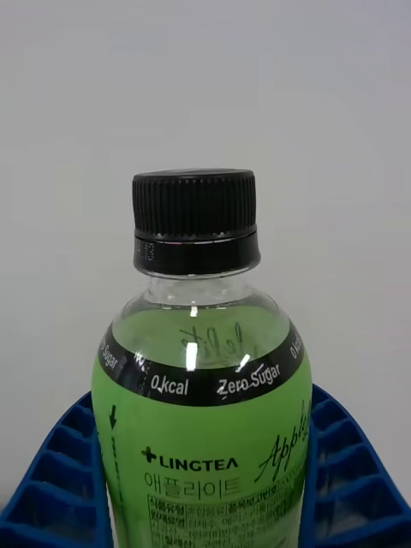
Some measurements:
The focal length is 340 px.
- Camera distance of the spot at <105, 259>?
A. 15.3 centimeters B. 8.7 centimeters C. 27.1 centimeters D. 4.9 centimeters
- C
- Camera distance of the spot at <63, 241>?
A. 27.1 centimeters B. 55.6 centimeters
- A
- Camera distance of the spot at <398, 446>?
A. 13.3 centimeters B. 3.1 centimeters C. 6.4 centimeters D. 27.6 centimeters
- D
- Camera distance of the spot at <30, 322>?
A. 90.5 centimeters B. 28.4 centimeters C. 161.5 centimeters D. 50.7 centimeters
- B
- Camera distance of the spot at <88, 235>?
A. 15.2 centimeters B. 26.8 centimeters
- B
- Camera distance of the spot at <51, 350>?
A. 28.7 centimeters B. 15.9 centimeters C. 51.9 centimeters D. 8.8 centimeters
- A
